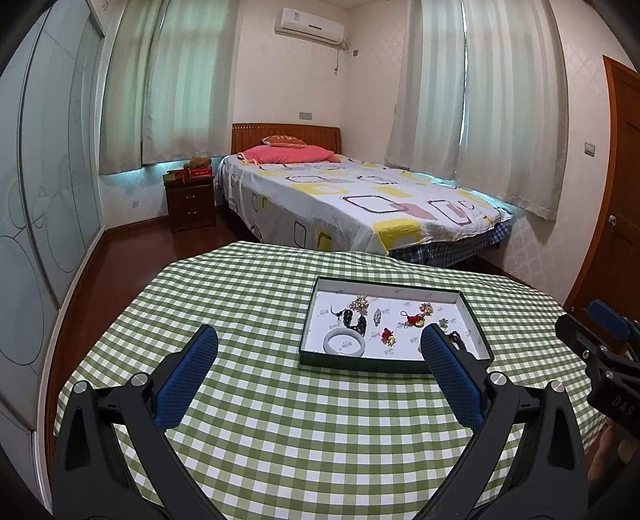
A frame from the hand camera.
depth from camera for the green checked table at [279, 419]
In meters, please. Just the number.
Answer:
0.265
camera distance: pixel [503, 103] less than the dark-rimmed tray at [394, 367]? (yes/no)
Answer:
no
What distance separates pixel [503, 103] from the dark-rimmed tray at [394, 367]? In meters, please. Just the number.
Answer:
1.923
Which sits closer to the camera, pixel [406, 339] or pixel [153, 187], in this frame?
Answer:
pixel [406, 339]
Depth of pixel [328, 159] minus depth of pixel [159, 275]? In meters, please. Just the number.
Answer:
1.789
